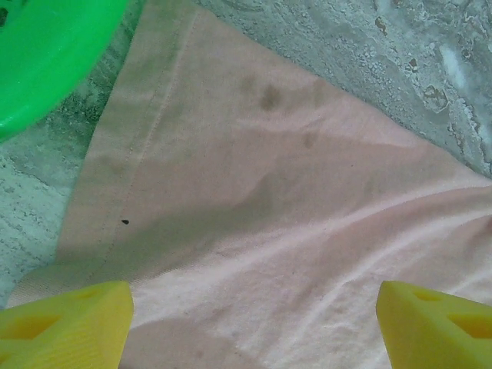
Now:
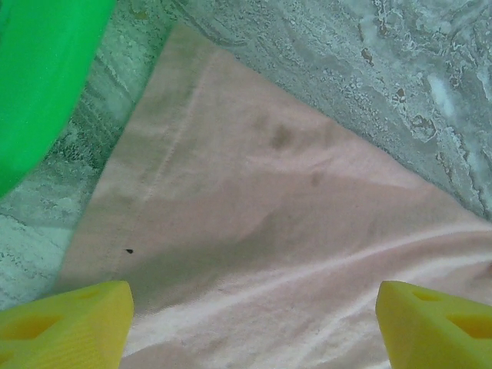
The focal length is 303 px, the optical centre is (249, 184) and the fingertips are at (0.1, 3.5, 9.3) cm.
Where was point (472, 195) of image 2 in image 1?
[483, 168]
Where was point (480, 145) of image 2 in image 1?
[490, 117]
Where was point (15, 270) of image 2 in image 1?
[37, 230]
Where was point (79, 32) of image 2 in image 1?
out of view
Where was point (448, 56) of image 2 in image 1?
[460, 27]
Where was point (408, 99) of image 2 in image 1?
[421, 69]
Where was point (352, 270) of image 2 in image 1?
[352, 232]
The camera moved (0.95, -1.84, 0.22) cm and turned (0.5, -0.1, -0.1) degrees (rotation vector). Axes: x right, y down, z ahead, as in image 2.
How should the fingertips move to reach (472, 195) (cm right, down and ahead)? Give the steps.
Same point in image 1: (483, 168)
Lens distortion: small
Corrected for the turn = (483, 168) rotated by (-0.5, 0.1, 0.1) degrees = (484, 171)
Disparity in y = 171 - 195 = -24 px
Pixels from centre = 171 - 184 = -13 px
Depth = (focal length · move down - pixels from centre · move ahead) / disparity = (303 · (-1.84) - (-13) · 0.22) / (-24) = (-557.52 - (-2.86)) / (-24) = -554.66 / (-24) = 23.1 cm
Right of the camera ≈ 17.2 cm
Down from the camera ≈ 0.8 cm
Offset = (right, down, depth) - fingertips = (17.2, 0.8, 23.1) - (0.1, 3.5, 9.3) = (17.1, -2.7, 13.8) cm
Between the fingers? no
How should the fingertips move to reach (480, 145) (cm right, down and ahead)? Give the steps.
Same point in image 1: (490, 117)
Lens distortion: small
Corrected for the turn = (490, 117) rotated by (-0.5, 0.1, 0.1) degrees = (491, 120)
Disparity in y = 120 - 145 = -25 px
Pixels from centre = 120 - 184 = -64 px
Depth = (focal length · move down - pixels from centre · move ahead) / disparity = (303 · (-1.84) - (-64) · 0.22) / (-25) = (-557.52 - (-14.08)) / (-25) = -543.44 / (-25) = 21.7 cm
Right of the camera ≈ 16.7 cm
Down from the camera ≈ -2.9 cm
Offset = (right, down, depth) - fingertips = (16.7, -2.9, 21.7) - (0.1, 3.5, 9.3) = (16.6, -6.4, 12.4) cm
Between the fingers? no
